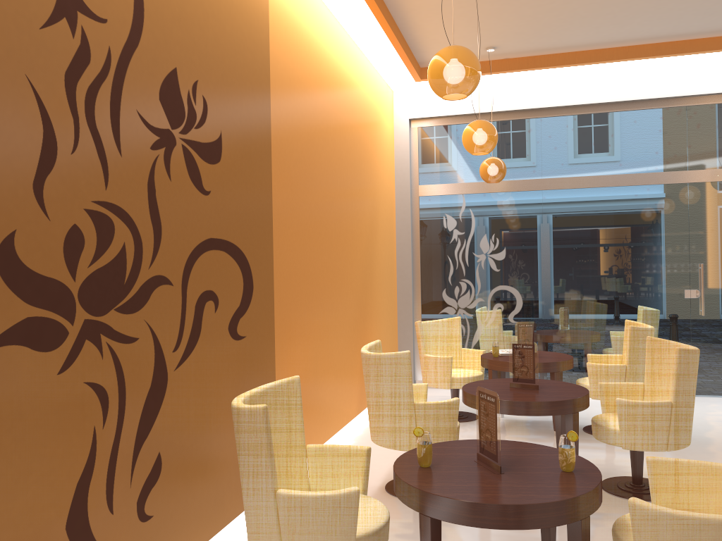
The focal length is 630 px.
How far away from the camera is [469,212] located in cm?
797

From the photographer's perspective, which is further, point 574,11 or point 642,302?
point 642,302

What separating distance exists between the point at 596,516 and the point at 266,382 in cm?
223

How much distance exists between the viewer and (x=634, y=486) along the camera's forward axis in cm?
427

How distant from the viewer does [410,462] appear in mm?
2780

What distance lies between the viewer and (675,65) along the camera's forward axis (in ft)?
23.8

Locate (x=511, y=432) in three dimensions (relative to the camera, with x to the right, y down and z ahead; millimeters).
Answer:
(1412, 1517, 5864)

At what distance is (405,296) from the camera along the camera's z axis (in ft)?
26.6

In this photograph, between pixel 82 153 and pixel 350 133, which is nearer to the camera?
pixel 82 153

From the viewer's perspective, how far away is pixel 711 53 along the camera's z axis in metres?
6.93

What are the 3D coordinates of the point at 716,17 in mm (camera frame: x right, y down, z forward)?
(3550, -2522, 6240)

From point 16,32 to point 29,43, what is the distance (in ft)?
0.20

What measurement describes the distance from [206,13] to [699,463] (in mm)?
3320

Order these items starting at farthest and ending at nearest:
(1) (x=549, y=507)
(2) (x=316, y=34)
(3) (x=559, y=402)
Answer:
(2) (x=316, y=34) → (3) (x=559, y=402) → (1) (x=549, y=507)

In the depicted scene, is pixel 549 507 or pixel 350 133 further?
pixel 350 133

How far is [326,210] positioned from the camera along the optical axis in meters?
5.40

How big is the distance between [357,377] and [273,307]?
2229 millimetres

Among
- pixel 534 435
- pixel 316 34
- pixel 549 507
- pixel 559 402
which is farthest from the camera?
pixel 534 435

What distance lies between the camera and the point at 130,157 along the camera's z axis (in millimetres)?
2763

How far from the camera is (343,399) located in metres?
5.76

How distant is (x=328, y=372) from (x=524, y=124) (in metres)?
4.31

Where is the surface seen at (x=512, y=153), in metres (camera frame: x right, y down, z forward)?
(1.89, -1.46, 7.83)

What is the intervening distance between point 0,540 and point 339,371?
3.75 m
